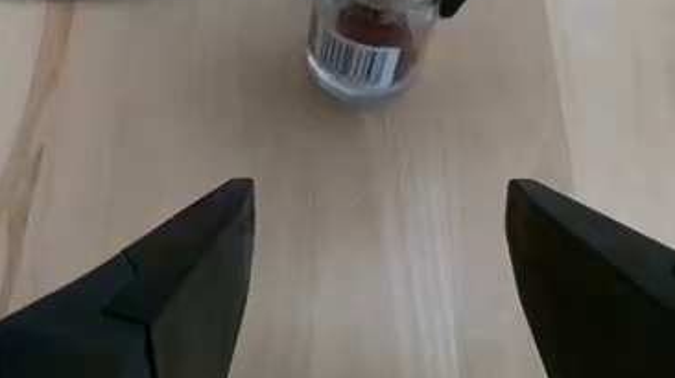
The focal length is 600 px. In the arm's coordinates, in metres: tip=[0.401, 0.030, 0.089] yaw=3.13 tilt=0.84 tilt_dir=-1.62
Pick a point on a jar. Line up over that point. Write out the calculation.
Jar: at (373, 13)
Going straight down, the gripper lands at: (345, 292)
Gap right in the image ≈ 0.006 m
Gap up in the image ≈ 0.074 m
Image right, in the arm's axes = (cos(yaw), sin(yaw)) = (cos(3.13), sin(3.13)) = (-1.000, 0.012)
Image up, in the arm's axes = (-sin(yaw), cos(yaw)) = (-0.012, -1.000)
Move = gap right × image right + gap up × image up = 0.006 × (-1.000, 0.012) + 0.074 × (-0.012, -1.000) = (-0.007, -0.074) m
New position = tip + move = (0.401, 0.030) + (-0.007, -0.074) = (0.394, -0.044) m
Length of the move = √((-0.007)² + (-0.074)²) = 0.074 m
Lined up to begin with (within 0.02 m)? 0.074 ≥ 0.02, so no
